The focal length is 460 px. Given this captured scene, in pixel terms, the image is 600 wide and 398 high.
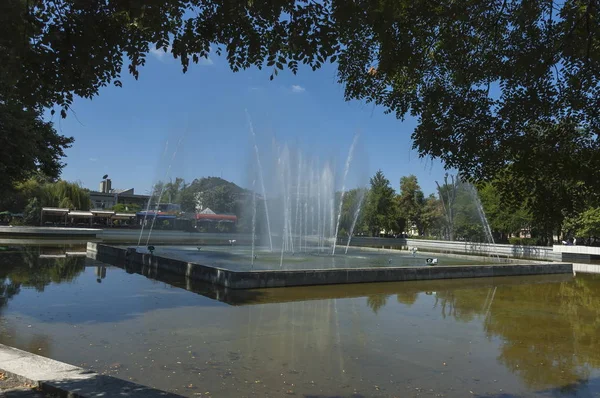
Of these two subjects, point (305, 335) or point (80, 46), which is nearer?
point (80, 46)

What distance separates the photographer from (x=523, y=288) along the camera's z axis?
1502cm

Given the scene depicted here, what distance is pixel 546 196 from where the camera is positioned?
465 centimetres

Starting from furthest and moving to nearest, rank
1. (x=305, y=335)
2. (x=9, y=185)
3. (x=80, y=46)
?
1. (x=9, y=185)
2. (x=305, y=335)
3. (x=80, y=46)

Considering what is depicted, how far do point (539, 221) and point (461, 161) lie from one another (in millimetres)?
1204

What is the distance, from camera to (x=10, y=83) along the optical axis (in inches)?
170

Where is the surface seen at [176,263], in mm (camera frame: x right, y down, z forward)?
(-3934, 2055, 14781)

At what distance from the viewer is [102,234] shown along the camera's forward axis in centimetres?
3753

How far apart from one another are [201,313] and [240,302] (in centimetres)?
146

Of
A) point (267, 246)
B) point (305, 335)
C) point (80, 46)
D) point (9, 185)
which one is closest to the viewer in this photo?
point (80, 46)

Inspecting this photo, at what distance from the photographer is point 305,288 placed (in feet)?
42.0

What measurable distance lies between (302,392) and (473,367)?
268cm

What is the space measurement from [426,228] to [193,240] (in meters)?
33.0

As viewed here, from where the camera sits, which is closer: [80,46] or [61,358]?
[80,46]

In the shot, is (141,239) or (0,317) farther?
(141,239)

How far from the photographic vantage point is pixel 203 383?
530 cm

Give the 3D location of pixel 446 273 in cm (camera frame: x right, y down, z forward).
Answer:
(508, 258, 1608)

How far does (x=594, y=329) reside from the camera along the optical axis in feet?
30.7

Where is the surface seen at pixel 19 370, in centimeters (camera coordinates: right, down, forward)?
(-273, 167, 452)

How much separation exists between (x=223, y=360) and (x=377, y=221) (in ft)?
152

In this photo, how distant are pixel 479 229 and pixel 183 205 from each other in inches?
1457

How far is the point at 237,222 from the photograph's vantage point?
5994 centimetres

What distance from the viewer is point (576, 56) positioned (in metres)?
4.49
